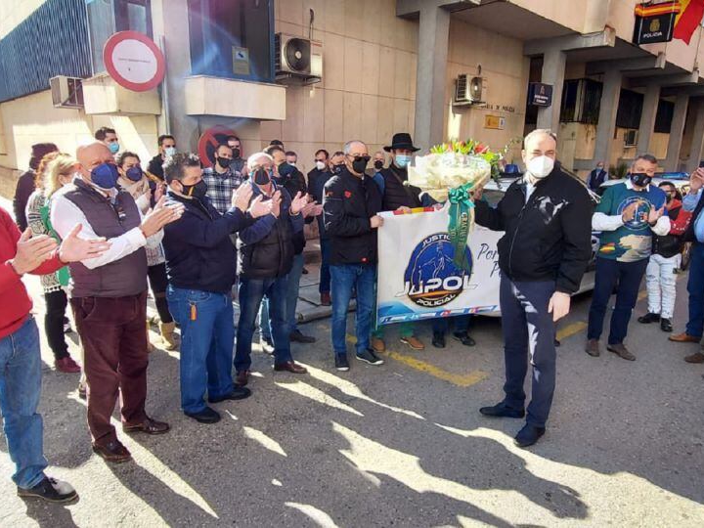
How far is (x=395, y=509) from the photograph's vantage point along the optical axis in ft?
9.15

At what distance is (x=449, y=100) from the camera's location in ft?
44.1

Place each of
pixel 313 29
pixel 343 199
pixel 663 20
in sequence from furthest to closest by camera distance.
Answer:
pixel 663 20
pixel 313 29
pixel 343 199

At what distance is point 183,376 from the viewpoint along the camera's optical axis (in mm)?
3463

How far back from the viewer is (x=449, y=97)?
13.4m

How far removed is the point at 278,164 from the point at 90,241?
13.7 ft

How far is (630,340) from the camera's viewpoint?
5.79 m

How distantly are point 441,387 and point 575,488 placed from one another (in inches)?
53.2

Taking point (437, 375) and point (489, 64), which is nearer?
point (437, 375)

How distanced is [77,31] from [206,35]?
3.99 metres

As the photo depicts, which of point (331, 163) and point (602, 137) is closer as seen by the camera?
point (331, 163)

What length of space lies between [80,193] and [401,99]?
34.7ft

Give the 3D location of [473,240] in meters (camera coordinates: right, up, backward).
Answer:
(1.25, 0.25, -5.29)

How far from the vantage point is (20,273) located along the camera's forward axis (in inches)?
76.9

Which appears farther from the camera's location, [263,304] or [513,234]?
[263,304]

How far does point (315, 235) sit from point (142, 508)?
781 cm

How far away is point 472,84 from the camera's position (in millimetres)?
13317

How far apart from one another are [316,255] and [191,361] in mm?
5500

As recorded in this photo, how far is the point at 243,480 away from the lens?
292 centimetres

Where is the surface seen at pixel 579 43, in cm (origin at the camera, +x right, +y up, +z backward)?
(629, 621, -1456)

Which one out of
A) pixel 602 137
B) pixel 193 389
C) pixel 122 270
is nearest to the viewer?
pixel 122 270

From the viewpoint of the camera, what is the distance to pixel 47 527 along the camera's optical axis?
2.41 meters

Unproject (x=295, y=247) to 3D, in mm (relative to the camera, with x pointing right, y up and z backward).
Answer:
(-588, 164, -4891)
